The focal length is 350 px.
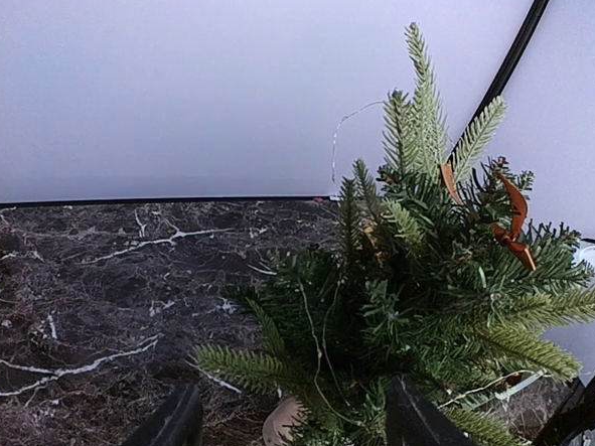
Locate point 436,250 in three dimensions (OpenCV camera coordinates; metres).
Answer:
(0.069, 0.013, 0.161)

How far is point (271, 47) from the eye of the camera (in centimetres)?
54.1

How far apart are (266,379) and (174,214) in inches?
19.22

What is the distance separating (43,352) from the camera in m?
0.338

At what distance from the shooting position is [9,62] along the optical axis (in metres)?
0.349

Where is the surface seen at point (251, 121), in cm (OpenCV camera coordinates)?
(-8.7, -19.3, 63.2)

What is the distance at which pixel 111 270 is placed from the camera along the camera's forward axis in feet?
1.555

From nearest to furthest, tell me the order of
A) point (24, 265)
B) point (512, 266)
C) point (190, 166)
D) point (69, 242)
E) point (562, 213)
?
1. point (512, 266)
2. point (24, 265)
3. point (69, 242)
4. point (190, 166)
5. point (562, 213)

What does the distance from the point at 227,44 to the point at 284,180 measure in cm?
34.5

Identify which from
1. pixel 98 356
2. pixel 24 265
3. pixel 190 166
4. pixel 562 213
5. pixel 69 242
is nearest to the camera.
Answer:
pixel 98 356

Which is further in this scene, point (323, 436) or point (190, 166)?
point (190, 166)

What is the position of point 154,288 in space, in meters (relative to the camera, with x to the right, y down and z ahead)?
(-0.214, 0.099, 0.483)

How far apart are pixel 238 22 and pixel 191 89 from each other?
0.136 meters

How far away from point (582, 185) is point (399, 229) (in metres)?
0.829

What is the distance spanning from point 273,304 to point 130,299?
1.064 feet

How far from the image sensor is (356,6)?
1.770ft

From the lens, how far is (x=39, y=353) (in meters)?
0.334

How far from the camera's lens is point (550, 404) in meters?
0.548

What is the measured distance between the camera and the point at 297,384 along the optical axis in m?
0.192

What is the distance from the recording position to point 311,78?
0.618 m

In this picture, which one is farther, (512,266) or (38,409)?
(38,409)

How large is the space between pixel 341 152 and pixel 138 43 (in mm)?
504

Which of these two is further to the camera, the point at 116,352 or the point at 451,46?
the point at 451,46
